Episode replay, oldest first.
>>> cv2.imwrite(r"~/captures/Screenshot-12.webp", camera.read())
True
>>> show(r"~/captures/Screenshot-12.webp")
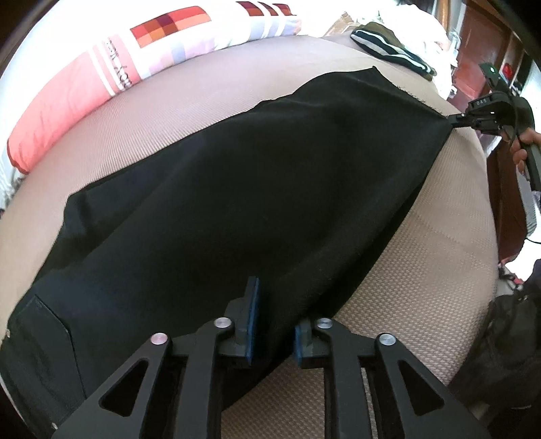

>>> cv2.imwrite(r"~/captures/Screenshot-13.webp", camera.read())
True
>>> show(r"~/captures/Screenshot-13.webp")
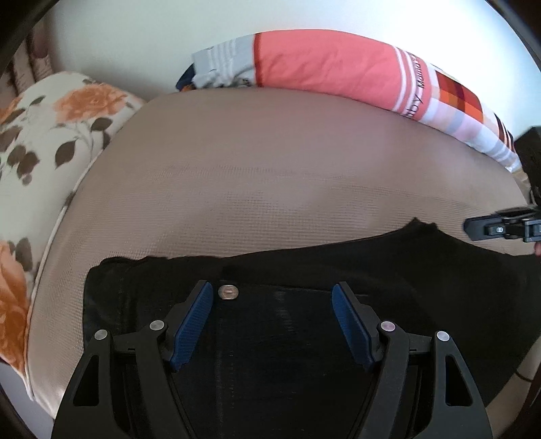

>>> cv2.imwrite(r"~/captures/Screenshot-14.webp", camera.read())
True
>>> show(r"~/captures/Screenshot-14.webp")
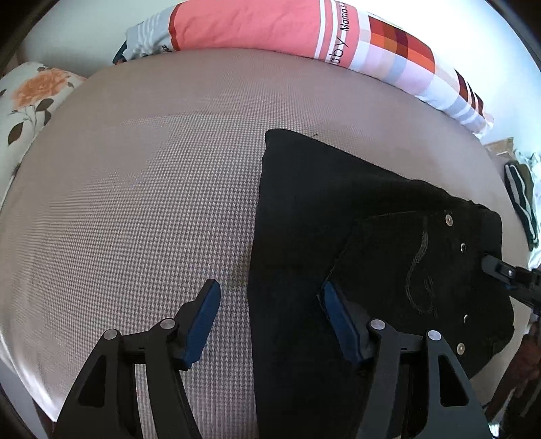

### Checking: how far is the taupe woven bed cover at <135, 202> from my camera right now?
Approx. 141 millimetres

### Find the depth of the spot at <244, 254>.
Approx. 137 millimetres

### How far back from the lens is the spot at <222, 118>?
Approx. 192 millimetres

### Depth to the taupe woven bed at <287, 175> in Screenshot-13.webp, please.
Approx. 221 millimetres

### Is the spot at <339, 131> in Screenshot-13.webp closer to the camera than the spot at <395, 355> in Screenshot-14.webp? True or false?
False

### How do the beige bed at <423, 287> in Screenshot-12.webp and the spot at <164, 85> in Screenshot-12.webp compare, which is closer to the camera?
The beige bed at <423, 287> in Screenshot-12.webp

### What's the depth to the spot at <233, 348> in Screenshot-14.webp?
Approx. 111 millimetres

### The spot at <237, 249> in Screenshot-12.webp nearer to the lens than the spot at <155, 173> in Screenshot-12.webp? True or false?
True

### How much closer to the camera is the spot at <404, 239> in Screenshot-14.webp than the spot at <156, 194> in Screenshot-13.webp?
71 millimetres

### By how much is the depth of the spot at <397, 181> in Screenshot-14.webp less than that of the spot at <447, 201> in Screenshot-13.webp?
82 millimetres

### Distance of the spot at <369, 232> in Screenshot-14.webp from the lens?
Approx. 131 millimetres

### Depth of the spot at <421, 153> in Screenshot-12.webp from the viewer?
Approx. 176 millimetres

